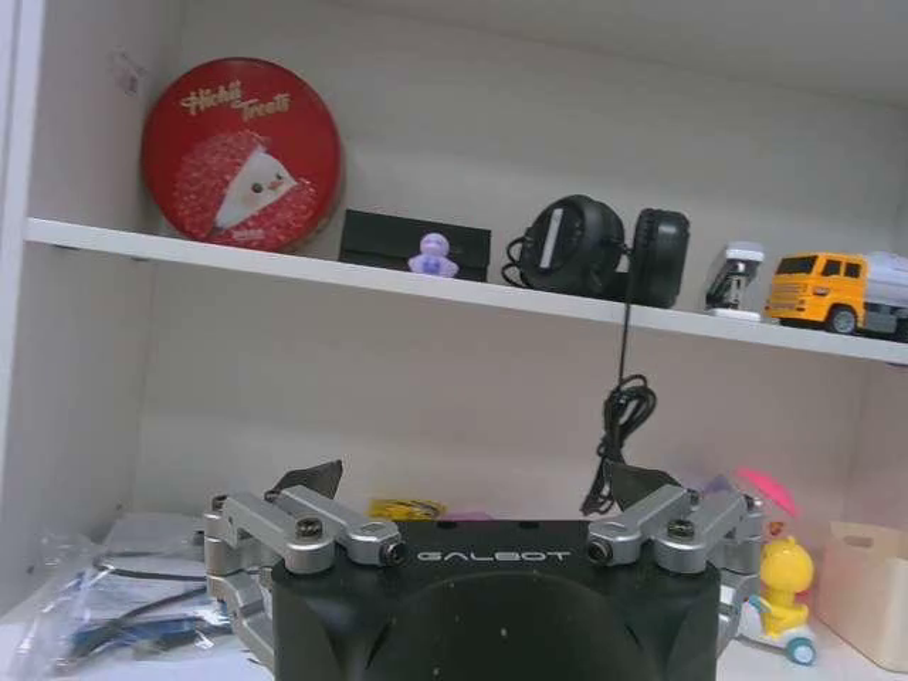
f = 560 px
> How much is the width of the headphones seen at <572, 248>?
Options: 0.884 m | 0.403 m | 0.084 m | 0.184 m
0.084 m
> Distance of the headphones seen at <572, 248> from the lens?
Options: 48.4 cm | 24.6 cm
48.4 cm
